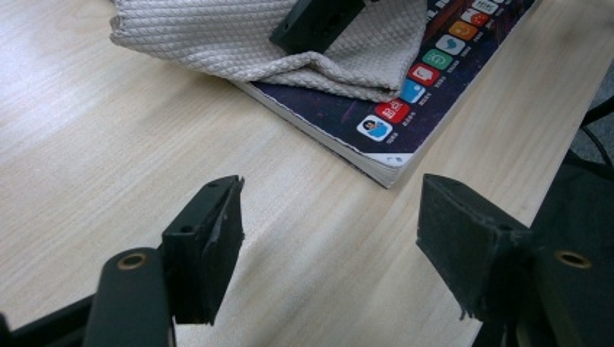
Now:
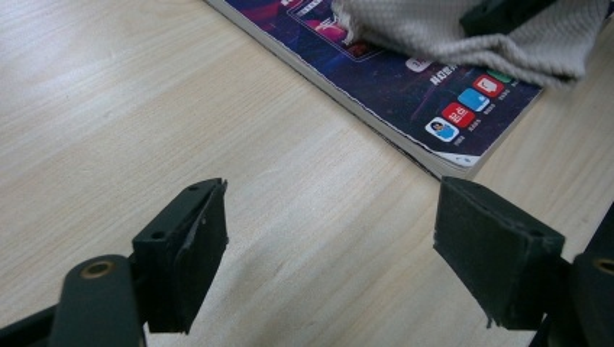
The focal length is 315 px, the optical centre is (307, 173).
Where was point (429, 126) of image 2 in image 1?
[361, 126]
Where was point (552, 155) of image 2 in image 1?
[491, 142]
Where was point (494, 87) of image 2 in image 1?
[430, 75]
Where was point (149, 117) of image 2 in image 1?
[69, 145]
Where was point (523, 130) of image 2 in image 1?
[461, 119]
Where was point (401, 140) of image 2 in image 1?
[333, 144]
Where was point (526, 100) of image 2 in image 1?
[462, 86]
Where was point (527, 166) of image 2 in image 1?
[466, 157]
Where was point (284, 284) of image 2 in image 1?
hidden
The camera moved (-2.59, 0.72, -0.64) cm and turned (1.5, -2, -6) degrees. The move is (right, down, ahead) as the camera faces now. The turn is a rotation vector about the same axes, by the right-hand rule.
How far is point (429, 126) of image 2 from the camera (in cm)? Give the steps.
In image 1: (361, 126)
Lens distortion: small
Corrected for the turn = (361, 126) rotated by (-1.5, 2, 6) degrees = (376, 141)
Disparity in x = 376 − 429 = -53 px
Pixels from centre = 376 − 307 = 69 px
Depth = (focal length × move right − pixels from centre × move ahead) / disparity = (315 × (-2.59) − 69 × (-0.64)) / (-53) = (-815.85 − (-44.16)) / (-53) = -771.69 / (-53) = 14.6 cm
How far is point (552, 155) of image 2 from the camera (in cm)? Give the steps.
In image 1: (491, 142)
Lens distortion: small
Corrected for the turn = (491, 142) rotated by (-1.5, 2, 6) degrees = (508, 170)
Disparity in x = 508 − 552 = -44 px
Pixels from centre = 508 − 307 = 201 px
Depth = (focal length × move right − pixels from centre × move ahead) / disparity = (315 × (-2.59) − 201 × (-0.64)) / (-44) = (-815.85 − (-128.64)) / (-44) = -687.21 / (-44) = 15.6 cm
